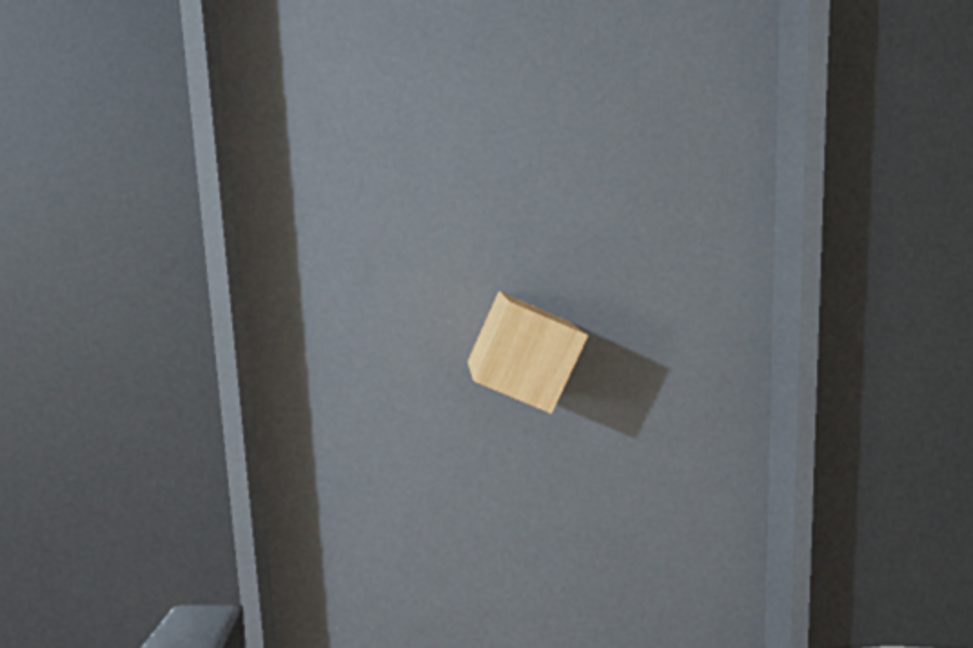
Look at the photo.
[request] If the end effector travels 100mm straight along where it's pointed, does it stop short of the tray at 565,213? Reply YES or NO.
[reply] YES.
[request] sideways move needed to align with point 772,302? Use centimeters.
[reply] 8.9cm right.
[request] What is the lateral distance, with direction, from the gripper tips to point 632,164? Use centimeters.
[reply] 4.0cm right.
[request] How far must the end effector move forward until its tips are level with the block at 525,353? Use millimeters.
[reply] About 124mm.
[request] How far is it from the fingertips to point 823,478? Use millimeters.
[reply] About 198mm.
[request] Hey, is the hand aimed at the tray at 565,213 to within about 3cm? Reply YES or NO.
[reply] NO.
